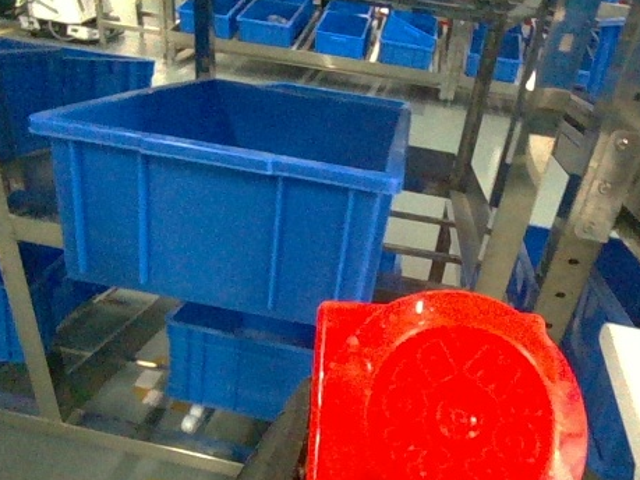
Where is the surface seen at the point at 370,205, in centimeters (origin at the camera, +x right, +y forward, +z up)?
(4.6, 51.3, 3.1)

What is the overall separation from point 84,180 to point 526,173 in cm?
44.8

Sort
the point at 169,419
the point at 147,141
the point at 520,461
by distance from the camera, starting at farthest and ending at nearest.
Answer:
the point at 169,419 → the point at 147,141 → the point at 520,461

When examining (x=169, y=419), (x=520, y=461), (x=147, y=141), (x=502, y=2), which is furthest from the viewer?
(x=169, y=419)

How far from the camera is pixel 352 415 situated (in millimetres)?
66

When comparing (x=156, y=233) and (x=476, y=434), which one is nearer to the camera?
(x=476, y=434)

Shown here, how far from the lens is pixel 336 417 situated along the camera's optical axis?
0.216 ft

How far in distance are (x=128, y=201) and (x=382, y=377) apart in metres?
0.526

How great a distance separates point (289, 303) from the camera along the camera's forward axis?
22.35 inches

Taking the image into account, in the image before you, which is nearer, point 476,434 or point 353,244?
point 476,434

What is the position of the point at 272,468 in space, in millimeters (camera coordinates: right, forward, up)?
(-6, 68, -29)

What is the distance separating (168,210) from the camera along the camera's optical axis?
54.9cm

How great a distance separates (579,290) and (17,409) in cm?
95.3

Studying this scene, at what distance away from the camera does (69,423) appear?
3.228ft

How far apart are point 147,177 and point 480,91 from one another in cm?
93.8

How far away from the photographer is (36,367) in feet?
3.024

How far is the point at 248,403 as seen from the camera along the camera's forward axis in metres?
1.034

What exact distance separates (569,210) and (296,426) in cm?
63.0

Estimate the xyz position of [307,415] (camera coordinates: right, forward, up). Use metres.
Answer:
(-0.002, 0.074, -0.024)

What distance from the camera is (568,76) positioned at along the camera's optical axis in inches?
20.86

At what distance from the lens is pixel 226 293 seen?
22.73 inches

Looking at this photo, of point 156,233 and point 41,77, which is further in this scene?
point 41,77

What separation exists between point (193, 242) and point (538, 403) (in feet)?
1.711
